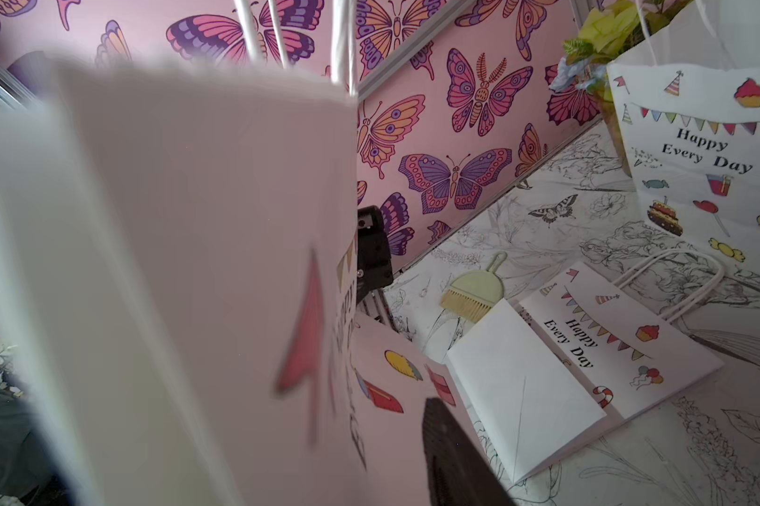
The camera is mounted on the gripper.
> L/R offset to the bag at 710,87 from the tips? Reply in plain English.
Laterally, the bag at 710,87 lies away from the gripper tips by 33.6 cm right.
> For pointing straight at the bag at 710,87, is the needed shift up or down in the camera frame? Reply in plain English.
As shown by the wrist cam, the gripper reaches the bag at 710,87 in aim by moving up.
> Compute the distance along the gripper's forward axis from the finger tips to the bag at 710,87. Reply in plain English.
Moving straight along its axis, the tool tip reaches the level of the bag at 710,87 after 26.6 cm.
